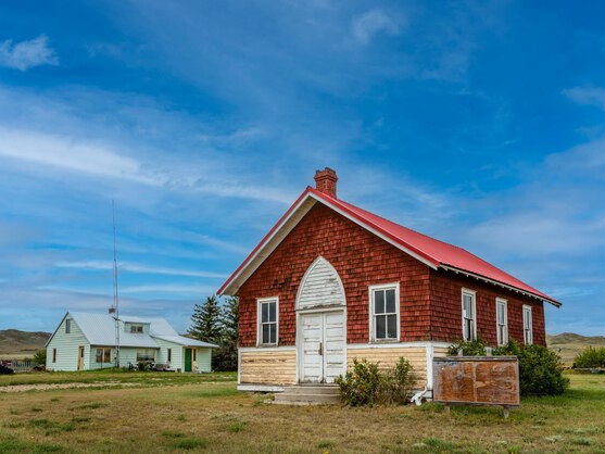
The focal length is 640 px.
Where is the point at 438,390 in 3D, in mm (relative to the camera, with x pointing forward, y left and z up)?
(16562, -3535, -4258)

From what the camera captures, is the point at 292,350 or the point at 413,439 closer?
the point at 413,439

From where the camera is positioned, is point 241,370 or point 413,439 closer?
point 413,439

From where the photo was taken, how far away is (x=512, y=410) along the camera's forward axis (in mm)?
16226

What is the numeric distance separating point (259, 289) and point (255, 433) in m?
11.1

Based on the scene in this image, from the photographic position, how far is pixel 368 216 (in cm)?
2224

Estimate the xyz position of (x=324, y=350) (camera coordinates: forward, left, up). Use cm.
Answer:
(2129, -73, -413)

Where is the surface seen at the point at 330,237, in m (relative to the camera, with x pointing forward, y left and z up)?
(21.59, -0.96, -0.35)

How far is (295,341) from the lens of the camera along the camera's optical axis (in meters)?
22.0

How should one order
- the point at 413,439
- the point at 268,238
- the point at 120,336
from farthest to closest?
the point at 120,336 > the point at 268,238 > the point at 413,439

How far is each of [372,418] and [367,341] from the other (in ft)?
15.7

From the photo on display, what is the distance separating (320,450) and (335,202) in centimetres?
1141

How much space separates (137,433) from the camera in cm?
1274

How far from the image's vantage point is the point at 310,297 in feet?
71.6

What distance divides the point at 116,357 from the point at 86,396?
117 feet

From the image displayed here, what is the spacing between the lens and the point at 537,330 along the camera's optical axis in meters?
27.5

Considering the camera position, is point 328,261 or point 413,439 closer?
point 413,439

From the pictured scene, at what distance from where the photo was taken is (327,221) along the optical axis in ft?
71.7

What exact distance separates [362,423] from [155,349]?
5015 cm

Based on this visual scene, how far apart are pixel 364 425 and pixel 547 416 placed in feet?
15.1

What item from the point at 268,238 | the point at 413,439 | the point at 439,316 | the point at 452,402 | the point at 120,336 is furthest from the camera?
the point at 120,336

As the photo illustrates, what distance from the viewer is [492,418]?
1487 cm

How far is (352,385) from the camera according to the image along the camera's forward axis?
18759mm
